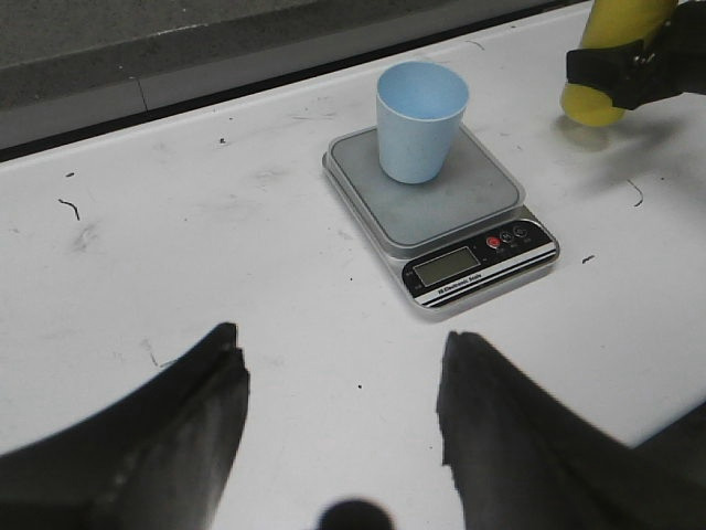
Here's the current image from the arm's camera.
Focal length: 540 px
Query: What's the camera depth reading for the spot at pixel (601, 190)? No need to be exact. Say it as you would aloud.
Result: Fifty-four centimetres
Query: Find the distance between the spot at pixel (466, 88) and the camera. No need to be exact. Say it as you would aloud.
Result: Forty-four centimetres
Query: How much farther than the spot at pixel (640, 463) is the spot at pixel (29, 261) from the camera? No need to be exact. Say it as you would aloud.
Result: Thirty-nine centimetres
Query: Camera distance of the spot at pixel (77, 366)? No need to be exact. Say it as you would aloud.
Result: Forty centimetres
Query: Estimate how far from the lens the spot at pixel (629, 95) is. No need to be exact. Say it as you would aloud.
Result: Forty-four centimetres
